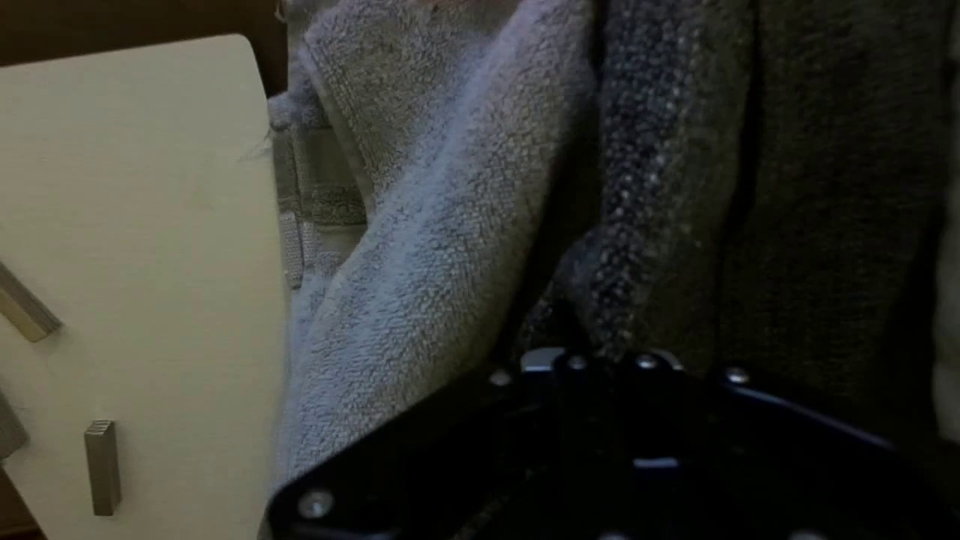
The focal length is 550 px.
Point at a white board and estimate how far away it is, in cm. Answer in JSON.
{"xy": [173, 187], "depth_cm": 26.5}
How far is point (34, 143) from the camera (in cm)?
25.5
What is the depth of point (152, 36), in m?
0.243
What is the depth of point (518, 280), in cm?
18.6
